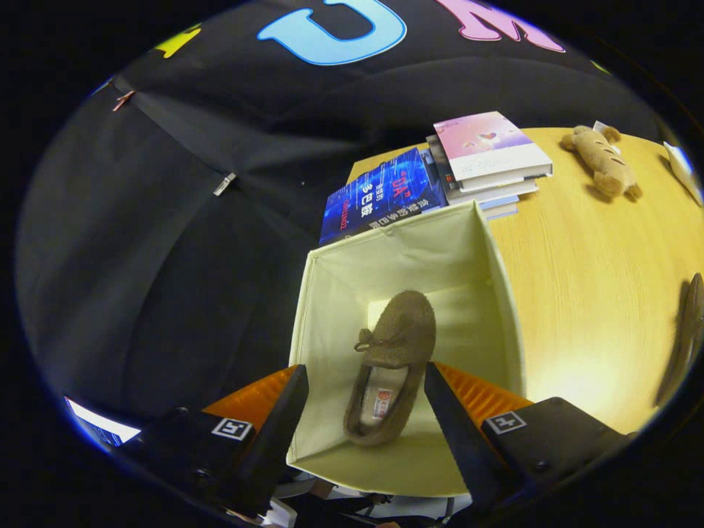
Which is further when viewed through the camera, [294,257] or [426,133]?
[294,257]

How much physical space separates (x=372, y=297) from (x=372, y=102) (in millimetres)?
592

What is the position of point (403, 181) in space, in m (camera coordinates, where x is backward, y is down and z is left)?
(-0.408, -0.173, -0.092)

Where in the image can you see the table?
[587,293]

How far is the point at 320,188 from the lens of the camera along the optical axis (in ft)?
3.013

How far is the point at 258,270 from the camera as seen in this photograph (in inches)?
34.10

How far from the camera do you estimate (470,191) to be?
0.314m

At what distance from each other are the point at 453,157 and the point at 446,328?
0.309 metres

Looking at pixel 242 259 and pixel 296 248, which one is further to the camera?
pixel 296 248

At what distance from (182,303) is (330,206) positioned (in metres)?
0.601

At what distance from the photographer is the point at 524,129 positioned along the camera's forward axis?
0.399 m

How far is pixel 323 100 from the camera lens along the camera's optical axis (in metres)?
0.536

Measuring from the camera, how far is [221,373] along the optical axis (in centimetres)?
67.2

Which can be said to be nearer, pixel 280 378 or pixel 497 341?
pixel 280 378

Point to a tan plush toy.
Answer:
(602,161)

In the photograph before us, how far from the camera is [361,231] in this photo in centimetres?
44.8

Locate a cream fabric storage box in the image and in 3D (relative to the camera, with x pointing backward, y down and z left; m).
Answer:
(405, 250), at (-0.268, -0.018, -0.060)

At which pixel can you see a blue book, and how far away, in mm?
(378, 198), 440 mm

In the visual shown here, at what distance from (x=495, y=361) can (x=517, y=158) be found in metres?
0.330

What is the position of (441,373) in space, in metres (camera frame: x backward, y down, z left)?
(-0.119, 0.072, -0.051)

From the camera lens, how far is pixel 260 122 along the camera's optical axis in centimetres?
63.0
